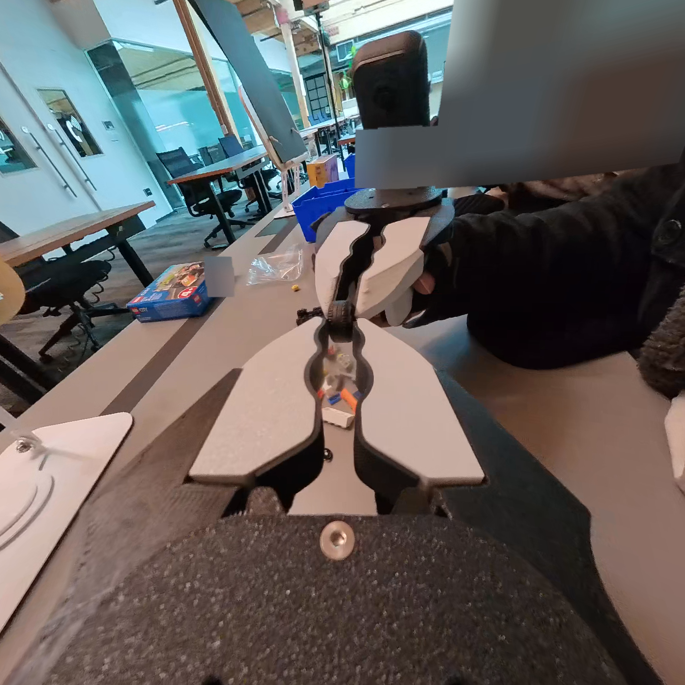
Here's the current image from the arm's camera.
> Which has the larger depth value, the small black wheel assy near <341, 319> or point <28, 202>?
point <28, 202>
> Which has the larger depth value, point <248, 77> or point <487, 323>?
point <248, 77>
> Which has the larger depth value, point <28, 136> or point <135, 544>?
point <28, 136>
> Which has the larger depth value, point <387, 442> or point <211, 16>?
point <211, 16>
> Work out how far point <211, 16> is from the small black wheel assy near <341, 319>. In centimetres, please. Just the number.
114.0
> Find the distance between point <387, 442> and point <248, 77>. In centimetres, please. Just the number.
119.0
